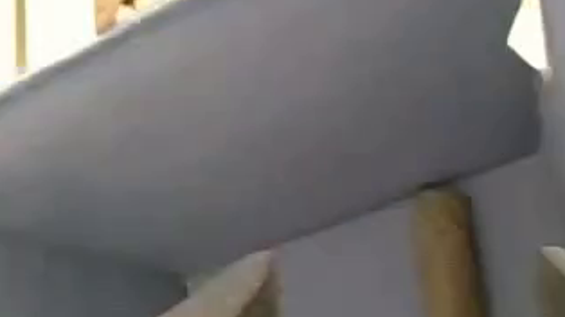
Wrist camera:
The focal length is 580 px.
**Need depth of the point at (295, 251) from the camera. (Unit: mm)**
486 mm

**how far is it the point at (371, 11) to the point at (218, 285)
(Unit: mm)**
190 mm

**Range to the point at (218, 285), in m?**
0.091 m

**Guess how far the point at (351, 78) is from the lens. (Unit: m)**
0.296 m

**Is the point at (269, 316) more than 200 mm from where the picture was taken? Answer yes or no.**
no

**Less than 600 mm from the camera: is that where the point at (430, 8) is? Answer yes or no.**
yes

